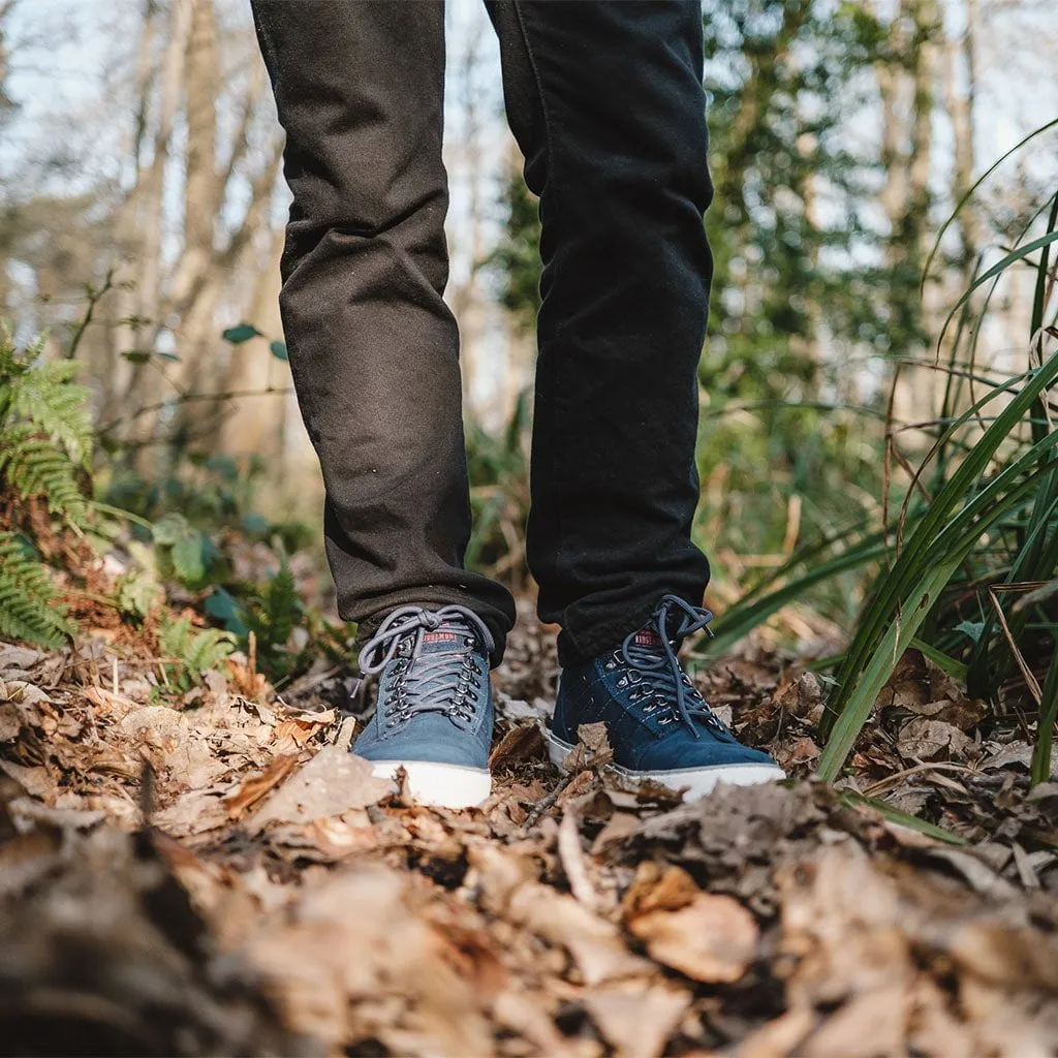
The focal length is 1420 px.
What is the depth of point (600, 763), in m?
1.153
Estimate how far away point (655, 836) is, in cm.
96.9
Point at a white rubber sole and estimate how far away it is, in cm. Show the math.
Pixel: (678, 776)
Edges: (547, 752), (784, 778)
Span in the image = √((784 - 547)² + (778 - 752)²) = 238 px
Real span ≈ 18.2 cm
Distance from the camera = focal length · real span / span in the image = 1420 · 18.2 / 238 = 108.6 cm
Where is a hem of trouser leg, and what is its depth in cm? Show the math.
Pixel: (432, 602)
Edges: (341, 615), (510, 629)
Span in the image = √((510 - 341)² + (629 - 615)²) = 170 px
Real span ≈ 14.7 cm
Distance from the camera = focal length · real span / span in the image = 1420 · 14.7 / 170 = 122.8 cm
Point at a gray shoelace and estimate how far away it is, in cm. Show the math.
Pixel: (667, 665)
Edges: (661, 599), (695, 738)
Span in the image = √((695 - 661)² + (738 - 599)²) = 143 px
Real span ≈ 11.9 cm
Distance from the camera = focal length · real span / span in the image = 1420 · 11.9 / 143 = 118.2 cm
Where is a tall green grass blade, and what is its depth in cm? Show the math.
Pixel: (931, 529)
Edges: (820, 733), (1052, 358)
Span in the image = √((1052 - 820)² + (733 - 358)²) = 441 px
Real span ≈ 34.5 cm
Distance from the camera = focal length · real span / span in the image = 1420 · 34.5 / 441 = 111.1 cm
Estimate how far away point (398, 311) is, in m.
1.218
